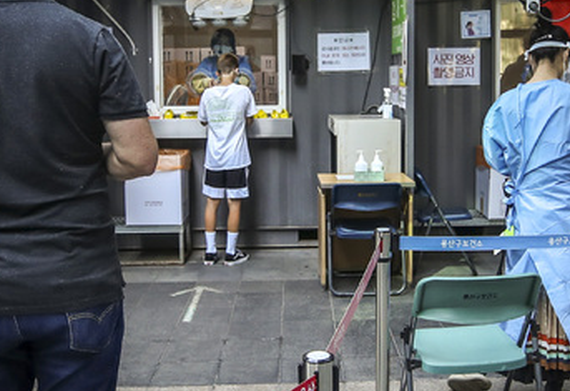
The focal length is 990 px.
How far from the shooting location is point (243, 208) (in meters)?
9.83

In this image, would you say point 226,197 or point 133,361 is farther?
point 226,197

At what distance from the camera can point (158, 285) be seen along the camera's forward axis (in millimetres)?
8186

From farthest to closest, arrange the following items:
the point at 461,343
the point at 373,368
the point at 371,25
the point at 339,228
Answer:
the point at 371,25
the point at 339,228
the point at 373,368
the point at 461,343

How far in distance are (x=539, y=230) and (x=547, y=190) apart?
19 cm

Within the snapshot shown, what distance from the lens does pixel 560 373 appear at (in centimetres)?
477

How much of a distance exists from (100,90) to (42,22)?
0.22 meters

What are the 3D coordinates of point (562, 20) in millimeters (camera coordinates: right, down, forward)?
(1462, -915, 5476)

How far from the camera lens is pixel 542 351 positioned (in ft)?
15.7

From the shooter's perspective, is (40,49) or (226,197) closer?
(40,49)

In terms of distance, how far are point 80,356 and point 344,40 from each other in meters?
7.50

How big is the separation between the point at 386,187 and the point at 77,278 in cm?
543

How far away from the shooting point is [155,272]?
28.8 feet

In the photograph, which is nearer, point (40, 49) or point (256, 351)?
point (40, 49)

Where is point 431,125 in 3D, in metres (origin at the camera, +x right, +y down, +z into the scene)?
(1.41, -0.67, 9.85)

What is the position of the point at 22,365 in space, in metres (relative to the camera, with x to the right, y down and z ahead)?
(-0.71, 0.46, 2.61)

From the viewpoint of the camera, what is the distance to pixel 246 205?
9828mm

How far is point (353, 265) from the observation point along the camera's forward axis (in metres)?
8.27

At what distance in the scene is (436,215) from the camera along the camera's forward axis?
9241mm

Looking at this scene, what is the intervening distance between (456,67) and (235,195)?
2512mm

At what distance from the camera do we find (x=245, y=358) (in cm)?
598

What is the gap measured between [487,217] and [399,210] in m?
1.57

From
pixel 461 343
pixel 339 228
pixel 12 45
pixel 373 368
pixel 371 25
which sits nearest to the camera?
pixel 12 45
